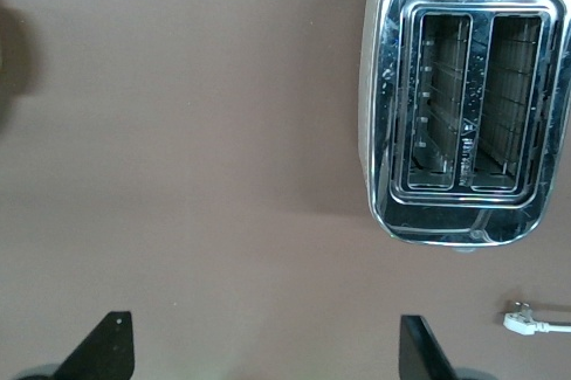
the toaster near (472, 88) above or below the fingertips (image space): above
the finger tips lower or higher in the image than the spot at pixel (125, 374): higher
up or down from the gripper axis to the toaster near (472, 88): up
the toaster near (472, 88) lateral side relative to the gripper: right
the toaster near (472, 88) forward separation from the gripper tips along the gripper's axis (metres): 0.194
